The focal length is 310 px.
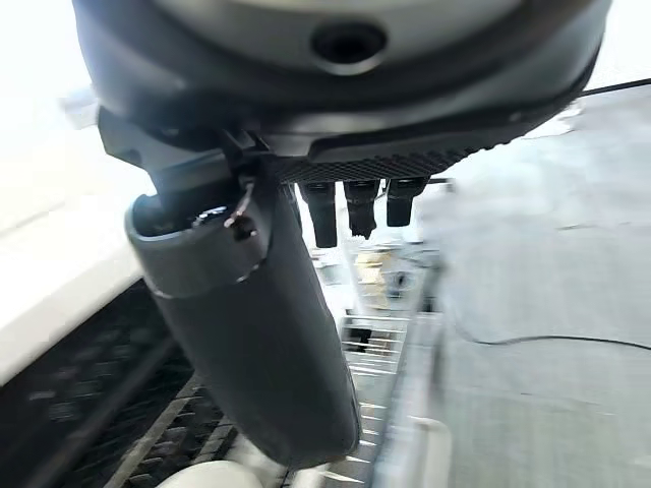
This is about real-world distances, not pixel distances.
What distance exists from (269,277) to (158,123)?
34mm

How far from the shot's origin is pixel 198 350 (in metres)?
0.066

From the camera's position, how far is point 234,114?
2.03 inches

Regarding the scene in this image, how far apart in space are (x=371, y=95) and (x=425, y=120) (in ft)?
0.035

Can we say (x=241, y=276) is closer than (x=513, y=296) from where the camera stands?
Yes

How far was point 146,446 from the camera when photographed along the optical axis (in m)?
0.371

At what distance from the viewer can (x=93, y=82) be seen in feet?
0.158

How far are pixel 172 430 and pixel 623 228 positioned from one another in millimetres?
1487

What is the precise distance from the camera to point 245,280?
6.1 centimetres

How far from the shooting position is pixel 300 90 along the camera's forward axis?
49mm

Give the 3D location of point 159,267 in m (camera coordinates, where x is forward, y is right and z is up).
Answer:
(0.057, -0.030, -0.002)

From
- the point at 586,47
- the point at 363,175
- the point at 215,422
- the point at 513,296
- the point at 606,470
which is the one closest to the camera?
the point at 586,47

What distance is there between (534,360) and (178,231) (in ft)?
3.239

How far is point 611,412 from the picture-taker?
66.2 centimetres

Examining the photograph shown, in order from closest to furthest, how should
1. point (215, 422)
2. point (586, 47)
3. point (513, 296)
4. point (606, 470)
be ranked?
1. point (586, 47)
2. point (215, 422)
3. point (606, 470)
4. point (513, 296)

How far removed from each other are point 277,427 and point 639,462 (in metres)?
0.878

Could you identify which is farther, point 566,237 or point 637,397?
point 566,237

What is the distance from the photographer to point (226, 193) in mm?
60

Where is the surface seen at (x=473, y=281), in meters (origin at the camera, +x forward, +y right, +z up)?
(1.112, 0.541, -0.097)

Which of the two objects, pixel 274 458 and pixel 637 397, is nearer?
pixel 274 458

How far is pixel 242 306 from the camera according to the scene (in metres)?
0.064

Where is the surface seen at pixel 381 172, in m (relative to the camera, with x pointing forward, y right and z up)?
(0.074, 0.014, 0.020)

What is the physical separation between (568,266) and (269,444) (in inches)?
49.64
